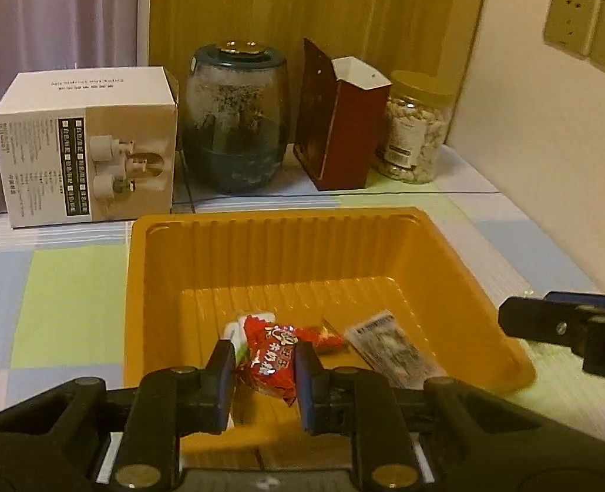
By my estimate, the red snack packet at [273, 363] is 30.0 centimeters from the camera.
By my estimate, the point at [423, 54] is 61.5 centimeters from the camera.
By my estimate, the open red carton at [343, 119] is 48.5 centimeters from the camera.
By my estimate, the white box at [91, 149] is 37.5 centimeters from the camera.
By my estimate, the red-white packet at [249, 331] is 31.8 centimeters from the camera.
